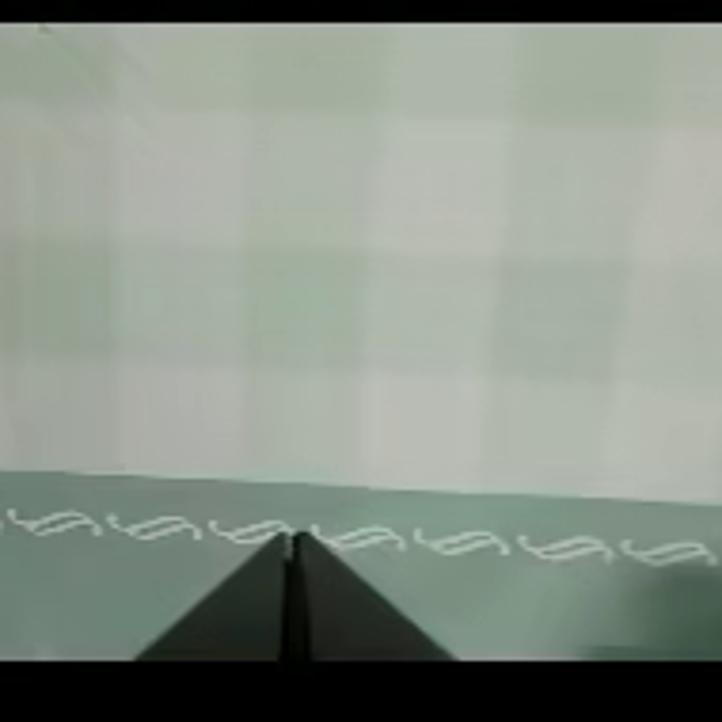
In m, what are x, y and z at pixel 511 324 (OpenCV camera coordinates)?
(0.051, -0.012, 0.302)

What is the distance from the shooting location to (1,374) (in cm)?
29.9

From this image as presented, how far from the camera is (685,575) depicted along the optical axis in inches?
13.02

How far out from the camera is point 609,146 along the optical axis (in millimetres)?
287

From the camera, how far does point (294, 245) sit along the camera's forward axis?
0.290 meters

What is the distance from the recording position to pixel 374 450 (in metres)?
0.311

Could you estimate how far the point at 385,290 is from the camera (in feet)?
0.972

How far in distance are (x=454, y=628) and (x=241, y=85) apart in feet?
0.691

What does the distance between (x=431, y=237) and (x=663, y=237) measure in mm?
75

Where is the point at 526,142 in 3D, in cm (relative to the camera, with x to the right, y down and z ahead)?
(5.2, -6.9, 28.5)

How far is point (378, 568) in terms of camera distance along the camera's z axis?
1.065ft

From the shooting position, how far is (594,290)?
299 millimetres

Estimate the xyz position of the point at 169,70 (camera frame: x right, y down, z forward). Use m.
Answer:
(-0.060, -0.091, 0.271)

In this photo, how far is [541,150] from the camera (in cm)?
28.6

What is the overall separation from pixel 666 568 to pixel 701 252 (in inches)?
4.56

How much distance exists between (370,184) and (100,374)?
11.4cm
